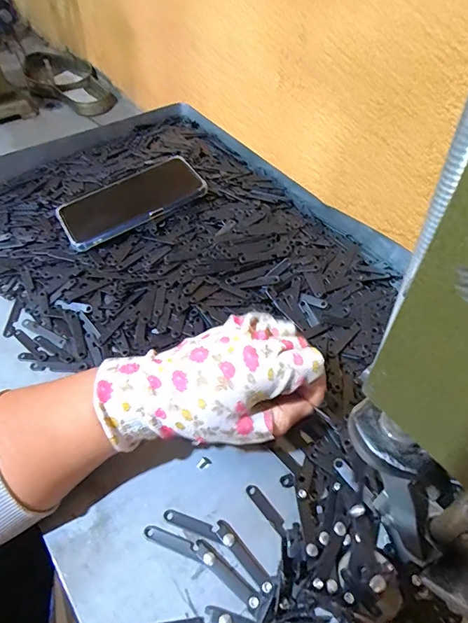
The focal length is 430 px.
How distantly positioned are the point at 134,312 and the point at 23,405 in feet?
0.499

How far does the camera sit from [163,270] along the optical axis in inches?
17.23

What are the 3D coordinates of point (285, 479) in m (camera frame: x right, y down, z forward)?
(0.038, 0.125, 0.317)

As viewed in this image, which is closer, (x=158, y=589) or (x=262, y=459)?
(x=158, y=589)

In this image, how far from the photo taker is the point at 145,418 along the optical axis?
0.888 feet

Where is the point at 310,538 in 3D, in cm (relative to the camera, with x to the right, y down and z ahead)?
(4.9, 14.7, 27.7)

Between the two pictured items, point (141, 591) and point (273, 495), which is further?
point (273, 495)

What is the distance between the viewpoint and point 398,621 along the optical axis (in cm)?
26.3

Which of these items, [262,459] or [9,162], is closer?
[262,459]

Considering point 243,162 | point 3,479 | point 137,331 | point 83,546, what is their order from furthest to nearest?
1. point 243,162
2. point 137,331
3. point 83,546
4. point 3,479

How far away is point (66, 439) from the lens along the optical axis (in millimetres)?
271

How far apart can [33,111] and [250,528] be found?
2477 millimetres

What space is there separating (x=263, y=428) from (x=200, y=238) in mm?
251

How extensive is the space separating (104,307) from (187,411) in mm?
190

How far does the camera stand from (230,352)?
0.271 m

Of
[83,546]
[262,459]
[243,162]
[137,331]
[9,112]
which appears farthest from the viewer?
[9,112]

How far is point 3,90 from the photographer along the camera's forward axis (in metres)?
2.339

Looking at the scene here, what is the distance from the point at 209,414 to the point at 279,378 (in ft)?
0.162

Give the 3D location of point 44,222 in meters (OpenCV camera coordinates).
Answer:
(-0.222, -0.105, 0.501)

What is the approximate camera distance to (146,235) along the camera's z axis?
1.561ft

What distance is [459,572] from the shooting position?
167mm

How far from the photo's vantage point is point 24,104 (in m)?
2.168

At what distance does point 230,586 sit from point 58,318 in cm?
27.8
